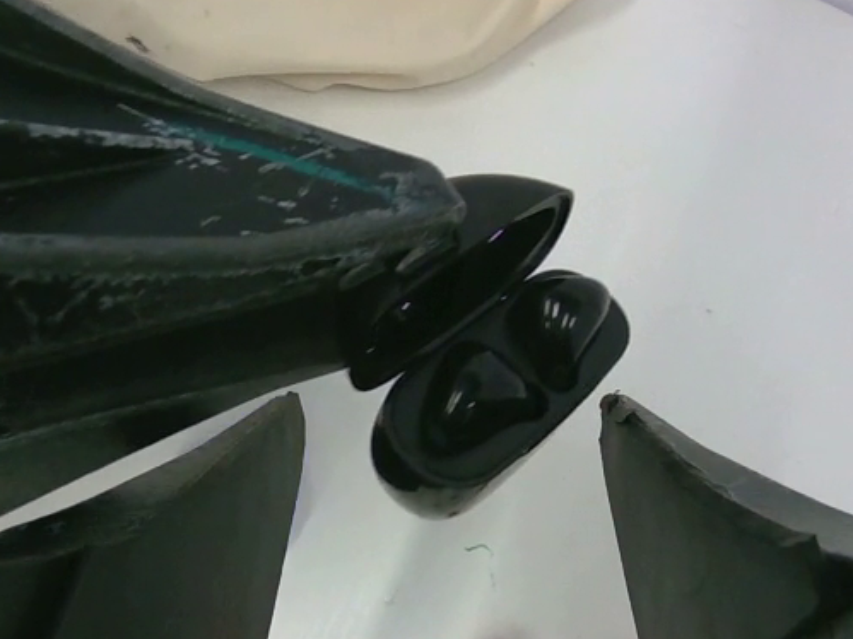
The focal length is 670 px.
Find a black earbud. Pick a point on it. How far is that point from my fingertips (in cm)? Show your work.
Where the fingertips would meet: at (451, 407), depth ≈ 14.9 cm
Black earbud: at (556, 316), depth ≈ 9.3 cm
Ahead = object depth - fingertip depth = 9.3 - 14.9 = -5.6 cm
Right of the fingertips ≈ 1.5 cm
Down from the fingertips ≈ -1.9 cm
Distance = √(ahead² + right² + down²) = √((-5.6)² + 1.5² + (-1.9)²) = 6.1 cm
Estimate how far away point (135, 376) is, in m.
0.078
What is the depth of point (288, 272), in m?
0.078
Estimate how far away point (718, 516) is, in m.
0.083
